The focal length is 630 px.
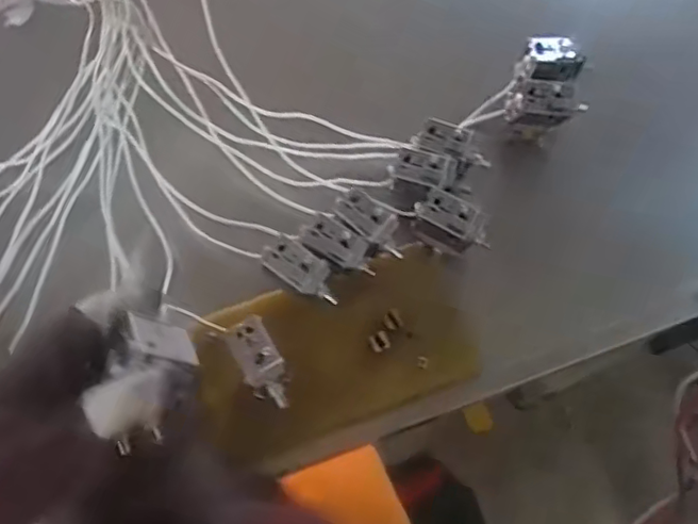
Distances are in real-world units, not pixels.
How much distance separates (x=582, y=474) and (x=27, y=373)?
102.9 centimetres

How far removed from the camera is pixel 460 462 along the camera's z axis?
1242 millimetres

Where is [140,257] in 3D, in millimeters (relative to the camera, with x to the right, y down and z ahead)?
(-160, -4, 485)

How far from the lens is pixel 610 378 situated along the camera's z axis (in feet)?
3.551

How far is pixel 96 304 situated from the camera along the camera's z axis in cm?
34.3

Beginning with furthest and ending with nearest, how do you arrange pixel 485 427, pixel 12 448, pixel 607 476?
pixel 485 427 > pixel 607 476 > pixel 12 448

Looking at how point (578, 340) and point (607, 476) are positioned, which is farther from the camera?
point (607, 476)

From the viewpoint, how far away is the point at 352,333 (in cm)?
42.4

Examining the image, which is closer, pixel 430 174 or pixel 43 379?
pixel 43 379

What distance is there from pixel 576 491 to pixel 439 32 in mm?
815

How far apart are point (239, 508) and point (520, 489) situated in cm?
99.2

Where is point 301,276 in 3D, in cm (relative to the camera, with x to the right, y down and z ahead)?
(-2.9, 0.9, 38.1)

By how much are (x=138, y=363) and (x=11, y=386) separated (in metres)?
0.064

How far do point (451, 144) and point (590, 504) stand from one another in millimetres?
916

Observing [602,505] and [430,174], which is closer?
[430,174]

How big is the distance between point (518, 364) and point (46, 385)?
281mm

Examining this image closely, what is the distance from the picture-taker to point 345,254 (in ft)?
1.279

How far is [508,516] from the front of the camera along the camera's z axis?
1187mm

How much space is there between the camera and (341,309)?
431 mm

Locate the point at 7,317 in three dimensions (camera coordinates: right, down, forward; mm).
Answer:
(-236, 39, 435)

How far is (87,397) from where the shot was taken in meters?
0.310

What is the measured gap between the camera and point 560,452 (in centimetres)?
113.9

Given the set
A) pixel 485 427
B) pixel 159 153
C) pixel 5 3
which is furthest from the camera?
pixel 485 427
